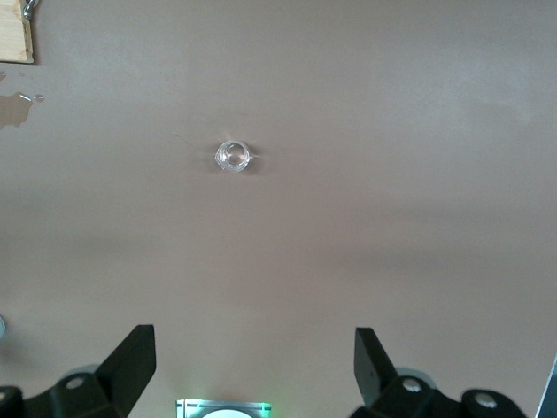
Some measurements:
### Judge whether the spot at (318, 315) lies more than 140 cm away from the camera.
No.

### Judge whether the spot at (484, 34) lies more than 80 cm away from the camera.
No.

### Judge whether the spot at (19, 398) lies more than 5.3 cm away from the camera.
Yes.

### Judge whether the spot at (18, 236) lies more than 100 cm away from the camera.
No.

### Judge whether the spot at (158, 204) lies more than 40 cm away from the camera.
Yes.

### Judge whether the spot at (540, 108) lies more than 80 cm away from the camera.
No.

